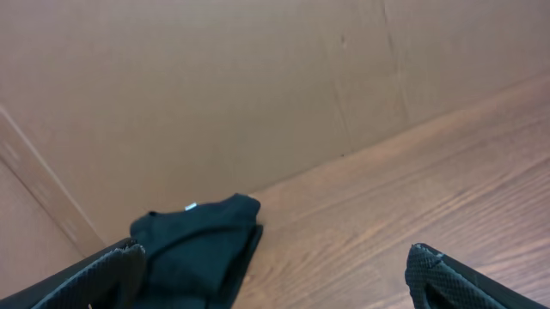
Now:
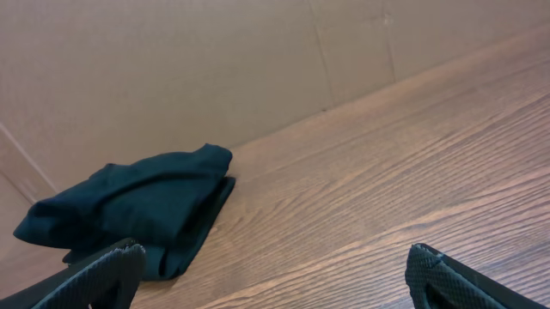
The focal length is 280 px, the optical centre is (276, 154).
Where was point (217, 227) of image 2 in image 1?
[250, 275]
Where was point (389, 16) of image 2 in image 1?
[402, 71]
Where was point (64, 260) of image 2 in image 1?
hidden
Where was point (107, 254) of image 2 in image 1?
on the gripper
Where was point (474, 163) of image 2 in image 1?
[487, 225]
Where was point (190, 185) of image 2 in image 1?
[226, 239]
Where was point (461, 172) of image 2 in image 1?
[475, 234]
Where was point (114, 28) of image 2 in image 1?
[154, 89]
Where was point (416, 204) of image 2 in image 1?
hidden
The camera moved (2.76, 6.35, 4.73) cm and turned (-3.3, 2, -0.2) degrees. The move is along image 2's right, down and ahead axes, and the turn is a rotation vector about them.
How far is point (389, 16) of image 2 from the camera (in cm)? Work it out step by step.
Match in image 1: (402, 71)
Lens distortion: small
With the camera's turn undone = (402, 71) rotated by (3.3, -2, 0.2) degrees = (393, 55)
Disparity in y = 55 - 16 = 39 px
Pixels from centre = 55 - 154 = -99 px
Depth = (focal length * move down - pixels from centre * move ahead) / disparity = (280 * 6.35 - (-99) * 4.73) / 39 = (1778 - (-468.27)) / 39 = 2246.27 / 39 = 57.6 cm
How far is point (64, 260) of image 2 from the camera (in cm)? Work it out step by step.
Match in image 1: hidden, so can't triangulate
Depth by eye: about 40.4 cm
